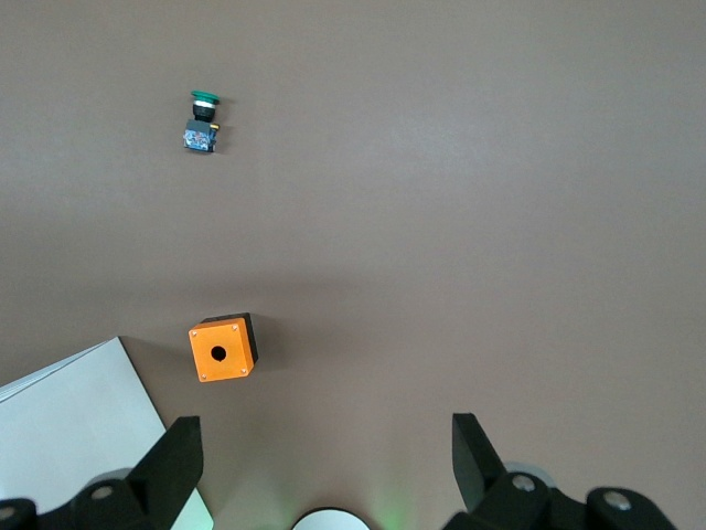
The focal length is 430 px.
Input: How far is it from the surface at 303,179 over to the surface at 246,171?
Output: Approximately 3.3 inches.
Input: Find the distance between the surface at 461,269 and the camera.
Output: Approximately 25.2 inches.
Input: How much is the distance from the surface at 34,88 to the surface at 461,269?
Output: Approximately 26.5 inches.
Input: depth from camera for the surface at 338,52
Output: Approximately 23.4 inches.
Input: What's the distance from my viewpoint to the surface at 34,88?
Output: Approximately 24.0 inches.
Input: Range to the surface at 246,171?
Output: Approximately 24.5 inches.
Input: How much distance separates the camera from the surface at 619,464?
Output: Approximately 26.9 inches.
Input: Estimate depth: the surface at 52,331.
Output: Approximately 26.3 inches.
